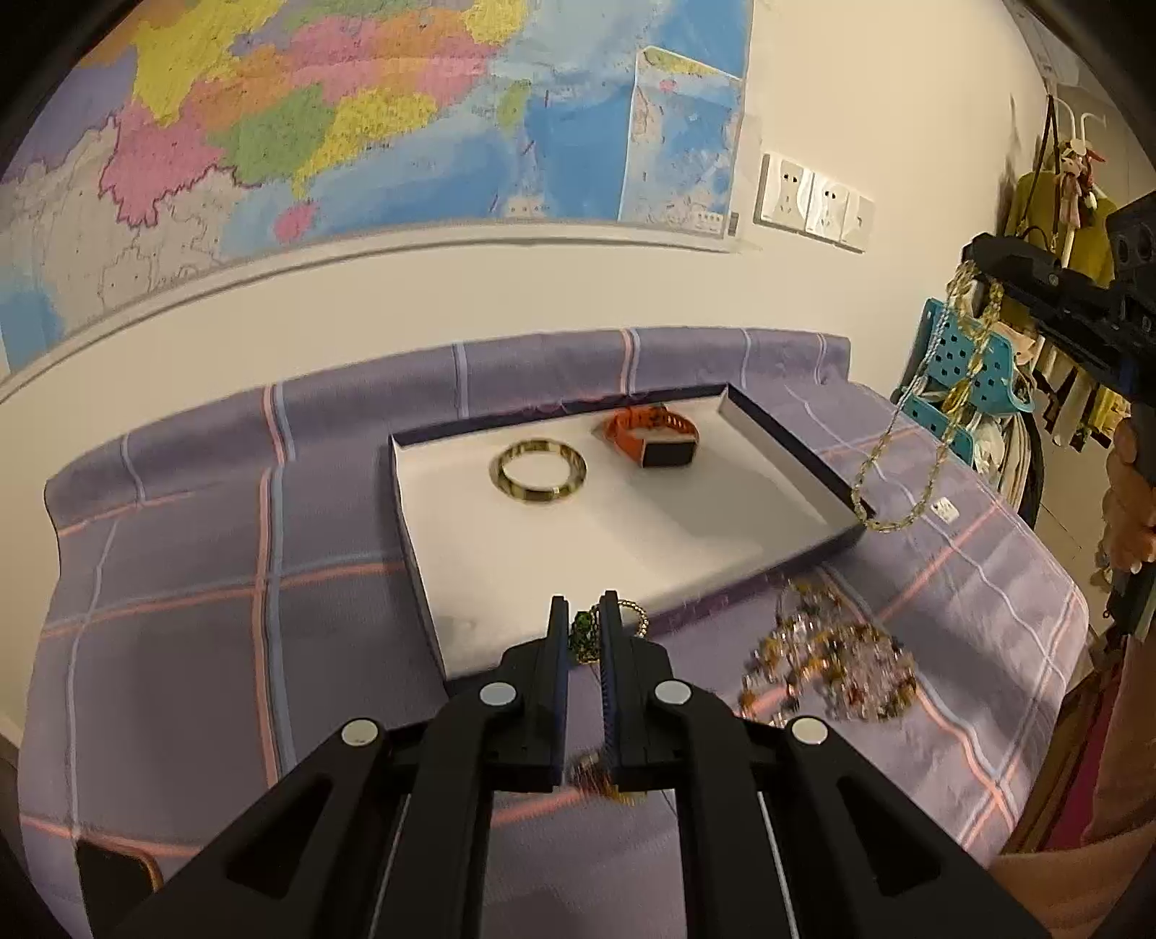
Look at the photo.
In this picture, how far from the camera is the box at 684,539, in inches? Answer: The box at 684,539 appears at a camera distance of 11 inches.
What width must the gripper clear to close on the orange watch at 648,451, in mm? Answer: The true width of the orange watch at 648,451 is 76 millimetres.
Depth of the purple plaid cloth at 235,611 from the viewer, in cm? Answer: From the viewpoint of this photo, the purple plaid cloth at 235,611 is 19 centimetres away.
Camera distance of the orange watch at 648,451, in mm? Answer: Along the camera's viewing axis, the orange watch at 648,451 is 317 millimetres out.
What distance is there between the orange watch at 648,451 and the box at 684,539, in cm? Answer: The distance from the orange watch at 648,451 to the box at 684,539 is 7 centimetres.
